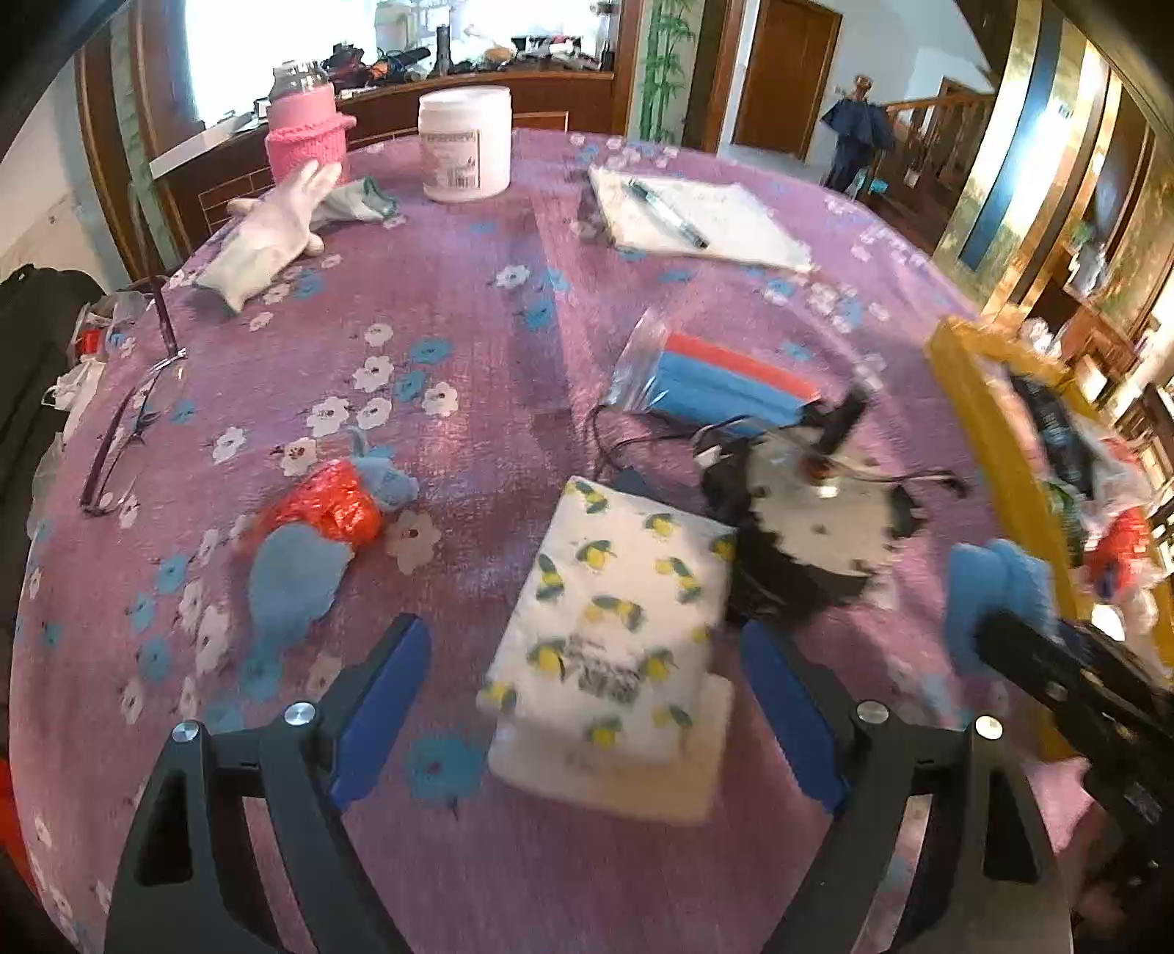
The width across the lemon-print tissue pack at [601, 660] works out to 5 cm.
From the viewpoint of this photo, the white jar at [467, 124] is 28 cm away.
